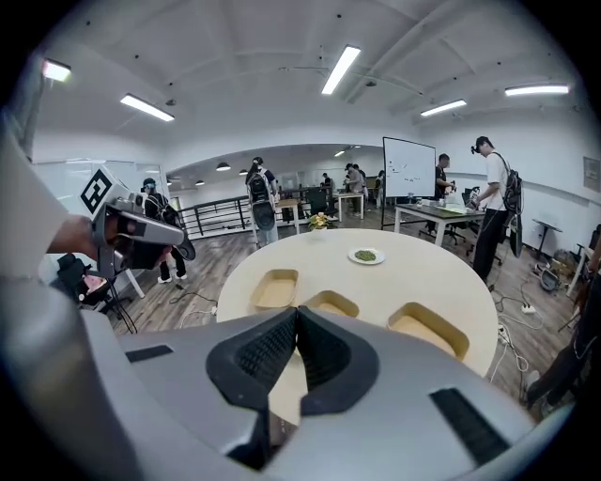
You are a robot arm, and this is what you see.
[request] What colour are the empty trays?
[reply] Light brown or tan
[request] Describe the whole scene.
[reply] A gripper with black fingers points towards a pale round table holding three tan trays and a white plate of small green items. Behind it is a large room with a wooden-looking floor, a whiteboard and ceiling lights. Several people are standing around, some near other tables.
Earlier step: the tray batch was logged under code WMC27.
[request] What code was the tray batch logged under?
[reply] The tray batch was logged under code WMC27.
[request] Depth check: which is nearer the camera, the spot at (265, 234) or the spot at (382, 224)? Tell me briefly.
[reply] It's the spot at (382, 224).
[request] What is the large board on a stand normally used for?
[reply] It is normally used for writing or drawing notes that people can see and wipe off.
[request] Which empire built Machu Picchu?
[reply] The Inca Empire
[request] Depth reading at the spot at (392, 260)? Report lengths in centimetres. Tell me briefly.
[reply] The depth is 52 cm.
